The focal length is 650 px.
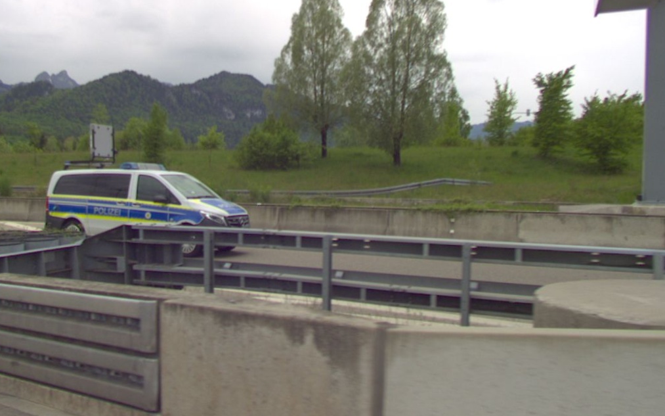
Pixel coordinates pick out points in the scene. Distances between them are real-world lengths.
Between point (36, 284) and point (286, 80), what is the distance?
161 ft

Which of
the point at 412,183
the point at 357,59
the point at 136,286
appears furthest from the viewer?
the point at 357,59

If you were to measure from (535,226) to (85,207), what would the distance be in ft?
38.7

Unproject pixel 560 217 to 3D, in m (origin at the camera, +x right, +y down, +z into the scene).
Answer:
(5.91, 0.23, 18.46)

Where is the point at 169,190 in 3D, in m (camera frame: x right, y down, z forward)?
(-4.01, -0.39, 15.73)

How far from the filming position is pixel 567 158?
166ft

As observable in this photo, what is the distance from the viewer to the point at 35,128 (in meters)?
56.1

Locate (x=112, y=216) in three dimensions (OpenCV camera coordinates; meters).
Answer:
(-5.75, 0.22, 16.56)

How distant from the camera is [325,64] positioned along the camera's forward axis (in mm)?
49945

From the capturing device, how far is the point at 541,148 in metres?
49.1

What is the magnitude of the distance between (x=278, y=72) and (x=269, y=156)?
8.78 meters

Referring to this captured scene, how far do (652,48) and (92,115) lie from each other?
209 ft

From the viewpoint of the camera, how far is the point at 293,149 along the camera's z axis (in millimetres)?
47993

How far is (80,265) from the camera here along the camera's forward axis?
740 centimetres

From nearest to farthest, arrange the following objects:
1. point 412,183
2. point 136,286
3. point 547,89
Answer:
point 136,286
point 412,183
point 547,89

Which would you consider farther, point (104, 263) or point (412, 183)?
point (412, 183)

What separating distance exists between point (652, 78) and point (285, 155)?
104ft

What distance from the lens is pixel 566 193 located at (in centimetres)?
3627

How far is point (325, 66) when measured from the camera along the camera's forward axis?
164ft

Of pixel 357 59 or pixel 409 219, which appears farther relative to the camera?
pixel 357 59

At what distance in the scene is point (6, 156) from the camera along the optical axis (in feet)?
224

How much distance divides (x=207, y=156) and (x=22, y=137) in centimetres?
1701
